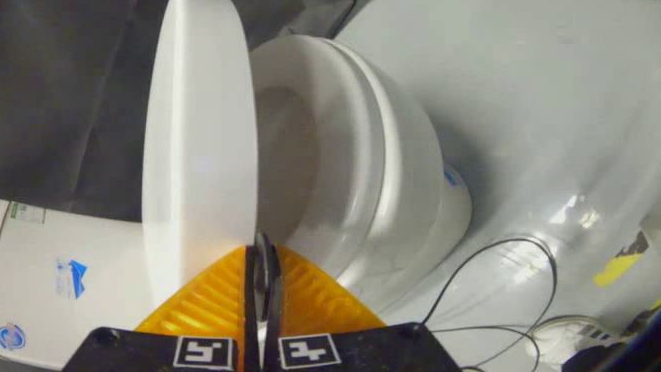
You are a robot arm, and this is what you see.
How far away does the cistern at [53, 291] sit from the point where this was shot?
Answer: approximately 326 millimeters
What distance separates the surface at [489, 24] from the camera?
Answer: approximately 565 millimeters
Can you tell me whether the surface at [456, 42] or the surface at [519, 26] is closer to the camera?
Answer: the surface at [519, 26]
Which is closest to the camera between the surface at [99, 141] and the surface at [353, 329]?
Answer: the surface at [353, 329]
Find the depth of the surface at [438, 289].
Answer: approximately 570 millimeters
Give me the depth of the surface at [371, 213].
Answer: approximately 226 millimeters
